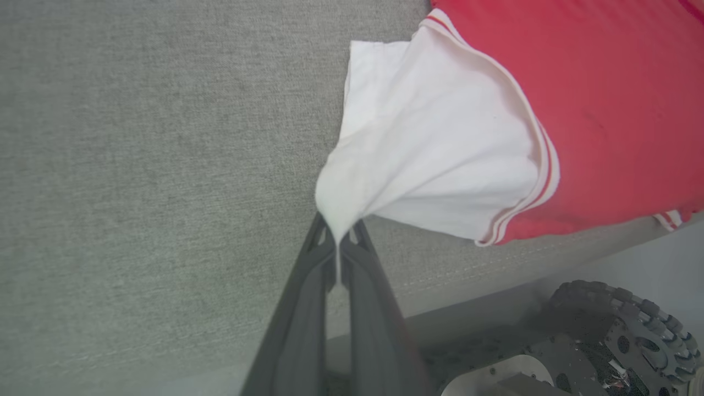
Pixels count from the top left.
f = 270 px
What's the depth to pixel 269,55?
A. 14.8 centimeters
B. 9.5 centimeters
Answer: A
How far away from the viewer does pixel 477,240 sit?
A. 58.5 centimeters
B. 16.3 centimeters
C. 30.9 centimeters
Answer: B
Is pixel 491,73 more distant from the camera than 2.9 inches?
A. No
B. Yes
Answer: B
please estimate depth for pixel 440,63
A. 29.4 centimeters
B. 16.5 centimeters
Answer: B
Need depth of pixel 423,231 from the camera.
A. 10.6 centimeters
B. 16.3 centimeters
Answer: B
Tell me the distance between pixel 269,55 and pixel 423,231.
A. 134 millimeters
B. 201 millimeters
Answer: A
